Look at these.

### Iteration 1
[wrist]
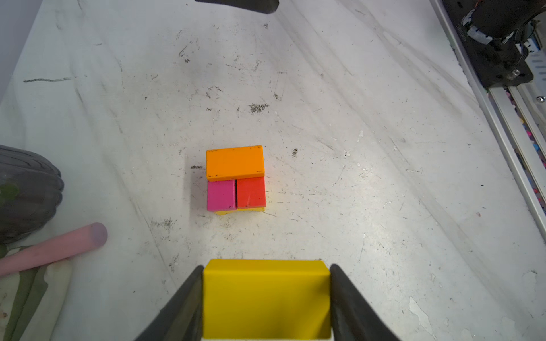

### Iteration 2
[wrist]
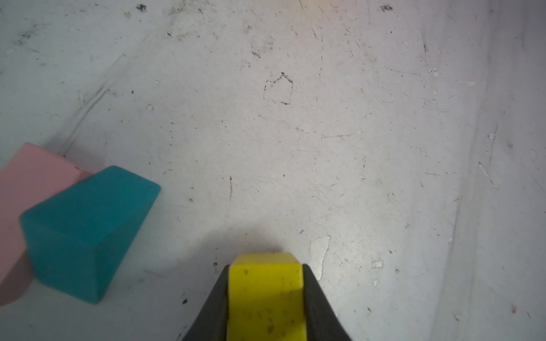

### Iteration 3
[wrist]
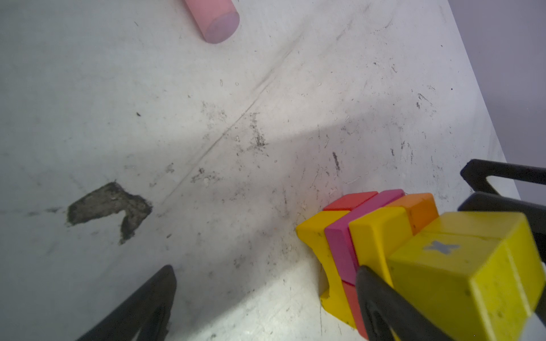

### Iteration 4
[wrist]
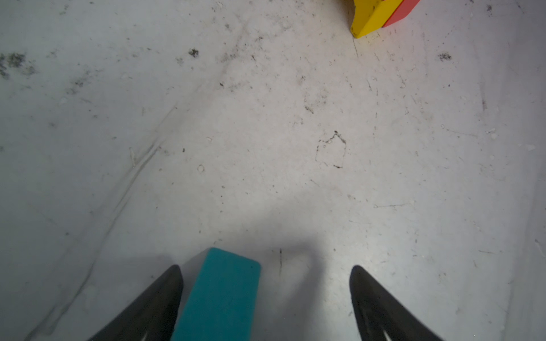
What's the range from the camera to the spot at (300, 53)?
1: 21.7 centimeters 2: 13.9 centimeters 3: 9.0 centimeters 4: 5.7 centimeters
2
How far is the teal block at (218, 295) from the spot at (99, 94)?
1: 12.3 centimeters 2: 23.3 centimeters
1
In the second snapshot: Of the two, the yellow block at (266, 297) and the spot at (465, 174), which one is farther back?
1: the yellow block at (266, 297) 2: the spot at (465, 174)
2
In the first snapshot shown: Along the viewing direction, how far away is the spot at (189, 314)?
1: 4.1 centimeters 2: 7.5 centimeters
2
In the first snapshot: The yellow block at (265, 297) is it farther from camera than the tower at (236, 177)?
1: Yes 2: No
2
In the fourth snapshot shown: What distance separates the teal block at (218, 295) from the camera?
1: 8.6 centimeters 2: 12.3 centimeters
1
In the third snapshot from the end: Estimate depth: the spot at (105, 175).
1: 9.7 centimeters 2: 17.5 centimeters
1
